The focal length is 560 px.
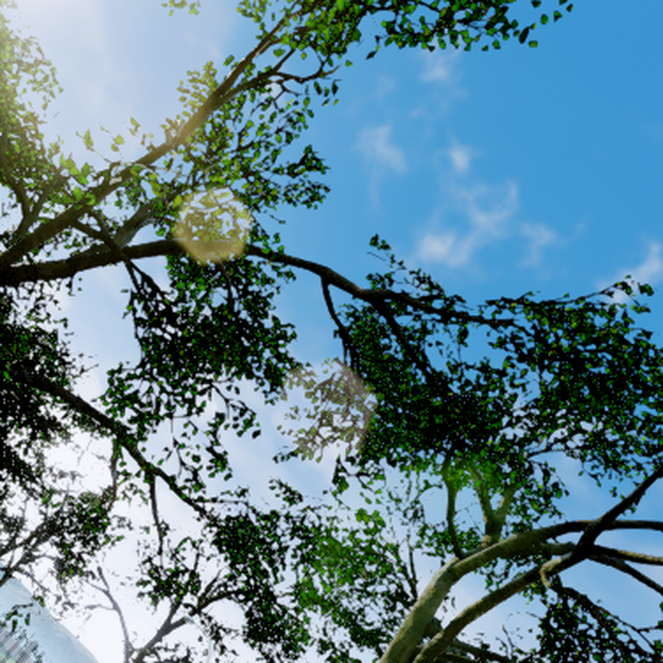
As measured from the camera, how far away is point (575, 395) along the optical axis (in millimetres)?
7989

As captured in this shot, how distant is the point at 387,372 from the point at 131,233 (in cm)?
1375

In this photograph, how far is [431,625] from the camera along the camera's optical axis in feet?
71.4

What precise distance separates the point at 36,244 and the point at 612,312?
804 cm

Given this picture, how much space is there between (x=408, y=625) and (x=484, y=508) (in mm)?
7881

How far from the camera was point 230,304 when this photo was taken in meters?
10.3

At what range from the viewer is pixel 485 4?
6.11 m

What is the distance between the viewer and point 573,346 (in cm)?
757

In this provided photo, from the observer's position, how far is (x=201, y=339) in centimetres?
858

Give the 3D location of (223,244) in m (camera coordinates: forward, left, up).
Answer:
(8.79, 1.79, 1.42)

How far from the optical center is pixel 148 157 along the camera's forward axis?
7834 millimetres

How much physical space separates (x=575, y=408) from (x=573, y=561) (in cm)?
1058

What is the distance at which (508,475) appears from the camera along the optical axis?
338 inches

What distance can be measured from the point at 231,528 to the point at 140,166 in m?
7.41

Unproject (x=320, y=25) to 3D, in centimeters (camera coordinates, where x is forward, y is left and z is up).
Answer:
(499, 14, 278)

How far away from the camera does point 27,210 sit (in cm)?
917

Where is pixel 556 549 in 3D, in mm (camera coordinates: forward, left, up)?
(26638, -9491, -9359)
